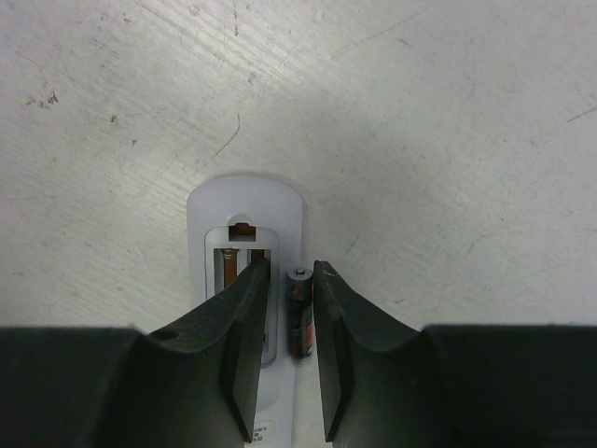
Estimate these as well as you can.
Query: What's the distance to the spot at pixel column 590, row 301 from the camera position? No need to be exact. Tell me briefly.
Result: Around 172 mm.
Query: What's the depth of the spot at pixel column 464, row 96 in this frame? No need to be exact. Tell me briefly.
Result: About 144 mm.
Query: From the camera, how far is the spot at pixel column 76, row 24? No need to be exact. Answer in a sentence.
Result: The spot at pixel column 76, row 24 sits about 133 mm away.
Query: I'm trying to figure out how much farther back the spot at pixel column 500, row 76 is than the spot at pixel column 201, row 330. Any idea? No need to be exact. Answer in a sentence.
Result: Depth difference is 66 mm.
